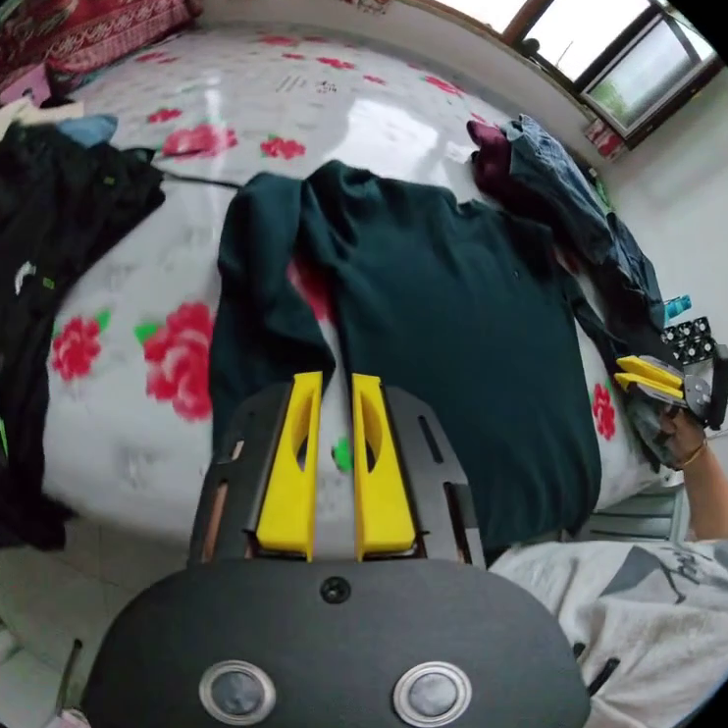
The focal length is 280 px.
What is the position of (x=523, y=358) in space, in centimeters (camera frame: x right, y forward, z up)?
(26.3, 41.4, 1.1)

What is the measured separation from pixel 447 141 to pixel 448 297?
59.9 centimetres

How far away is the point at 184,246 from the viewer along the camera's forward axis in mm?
300

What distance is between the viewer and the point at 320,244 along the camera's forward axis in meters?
0.331

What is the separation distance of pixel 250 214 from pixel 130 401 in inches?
9.92

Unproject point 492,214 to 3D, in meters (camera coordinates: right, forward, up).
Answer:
(0.280, 0.516, 0.323)

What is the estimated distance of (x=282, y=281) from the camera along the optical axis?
0.293 metres

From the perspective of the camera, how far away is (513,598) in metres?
0.043

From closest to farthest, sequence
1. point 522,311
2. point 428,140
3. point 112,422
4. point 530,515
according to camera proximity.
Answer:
point 112,422
point 530,515
point 522,311
point 428,140

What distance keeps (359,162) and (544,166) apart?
16.66 inches

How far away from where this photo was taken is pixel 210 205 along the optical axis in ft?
1.082

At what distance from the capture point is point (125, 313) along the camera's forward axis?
253 mm

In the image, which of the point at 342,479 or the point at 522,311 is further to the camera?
the point at 522,311

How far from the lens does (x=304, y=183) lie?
337 millimetres

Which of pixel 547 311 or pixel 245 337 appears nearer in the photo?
pixel 245 337

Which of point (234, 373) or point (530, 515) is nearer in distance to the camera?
point (234, 373)

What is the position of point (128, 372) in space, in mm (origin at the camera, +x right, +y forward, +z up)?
(-262, 237, -7)

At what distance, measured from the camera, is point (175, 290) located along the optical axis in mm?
281

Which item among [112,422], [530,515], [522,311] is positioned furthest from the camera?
[522,311]

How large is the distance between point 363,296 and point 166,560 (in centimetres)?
37.2

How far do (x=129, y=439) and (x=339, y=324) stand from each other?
27.4 centimetres

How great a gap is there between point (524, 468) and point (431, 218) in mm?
432

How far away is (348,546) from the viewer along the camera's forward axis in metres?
0.264
